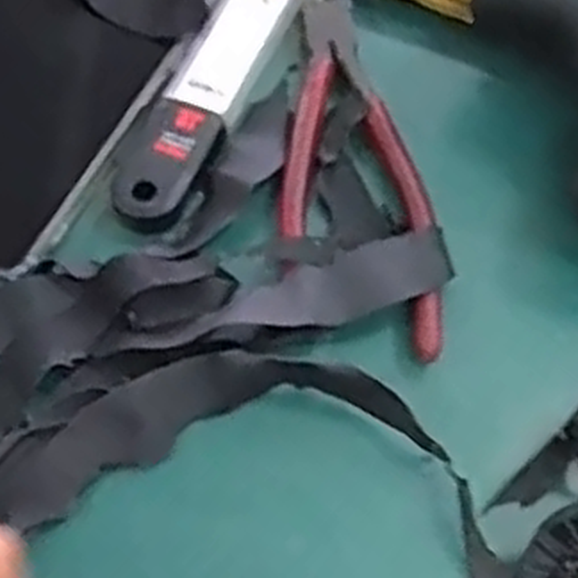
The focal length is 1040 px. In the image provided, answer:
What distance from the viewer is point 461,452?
0.33m

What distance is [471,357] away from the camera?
34.2cm

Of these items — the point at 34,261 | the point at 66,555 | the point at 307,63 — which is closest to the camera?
the point at 66,555

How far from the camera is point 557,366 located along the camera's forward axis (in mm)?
340

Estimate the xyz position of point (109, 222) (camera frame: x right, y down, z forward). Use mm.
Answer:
(-63, -23, 373)

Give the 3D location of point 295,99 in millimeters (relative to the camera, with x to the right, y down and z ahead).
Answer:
(2, -70, 388)

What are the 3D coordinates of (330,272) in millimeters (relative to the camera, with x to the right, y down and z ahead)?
(14, -5, 341)

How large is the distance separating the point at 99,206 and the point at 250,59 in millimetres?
81

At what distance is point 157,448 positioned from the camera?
32.8 cm

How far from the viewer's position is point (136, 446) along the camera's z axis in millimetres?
326

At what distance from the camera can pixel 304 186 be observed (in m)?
0.37

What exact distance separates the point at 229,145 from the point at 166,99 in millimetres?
29

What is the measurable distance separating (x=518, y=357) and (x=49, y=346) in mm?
153

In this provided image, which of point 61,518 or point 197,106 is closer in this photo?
point 61,518

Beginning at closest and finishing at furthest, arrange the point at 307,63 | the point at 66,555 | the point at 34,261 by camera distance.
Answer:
the point at 66,555
the point at 34,261
the point at 307,63

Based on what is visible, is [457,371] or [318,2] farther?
[318,2]

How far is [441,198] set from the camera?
1.224 ft

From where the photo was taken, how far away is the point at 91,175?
0.37 m

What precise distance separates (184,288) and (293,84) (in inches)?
3.78

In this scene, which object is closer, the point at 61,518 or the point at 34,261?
the point at 61,518

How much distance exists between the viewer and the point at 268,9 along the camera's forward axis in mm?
407

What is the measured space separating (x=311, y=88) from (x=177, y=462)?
0.15 meters
